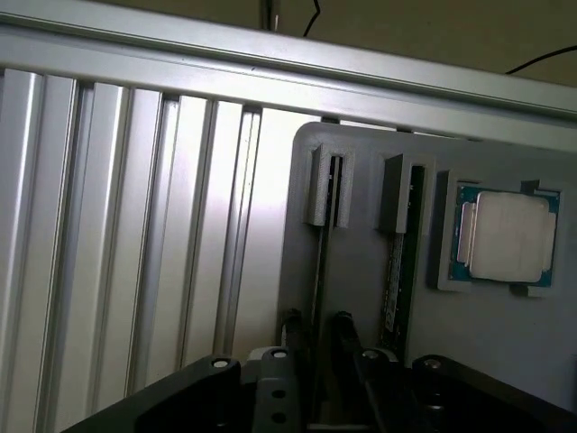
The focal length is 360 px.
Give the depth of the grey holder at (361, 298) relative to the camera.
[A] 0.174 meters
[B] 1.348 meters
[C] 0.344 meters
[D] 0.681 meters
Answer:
[A]
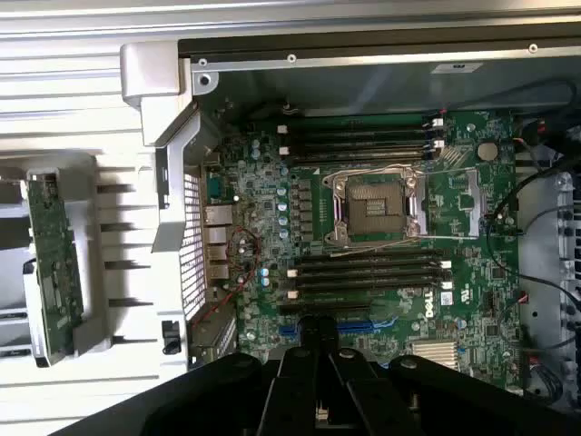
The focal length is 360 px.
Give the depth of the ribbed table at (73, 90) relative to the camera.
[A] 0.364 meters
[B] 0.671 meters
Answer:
[A]
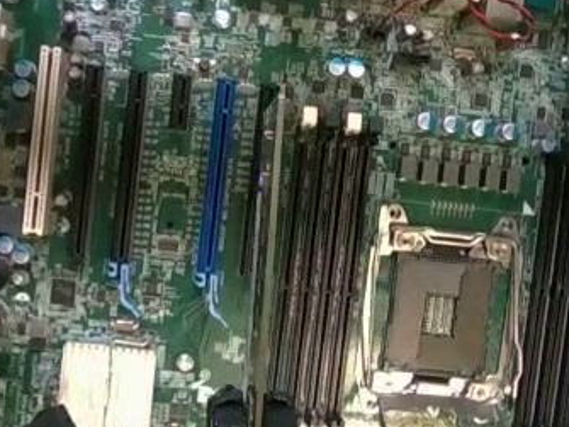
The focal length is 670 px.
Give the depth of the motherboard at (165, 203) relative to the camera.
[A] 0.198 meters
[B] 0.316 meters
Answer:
[B]
